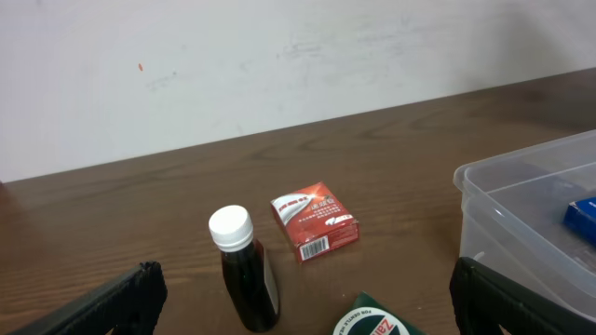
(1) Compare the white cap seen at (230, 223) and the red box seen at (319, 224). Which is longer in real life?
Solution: red box
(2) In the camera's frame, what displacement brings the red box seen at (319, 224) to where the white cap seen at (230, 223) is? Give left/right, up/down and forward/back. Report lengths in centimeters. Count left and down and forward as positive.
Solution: [7.1, -1.8, -9.5]
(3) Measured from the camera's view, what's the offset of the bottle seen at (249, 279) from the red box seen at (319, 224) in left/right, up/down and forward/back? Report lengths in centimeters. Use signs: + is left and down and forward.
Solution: [6.0, 2.7, -8.4]
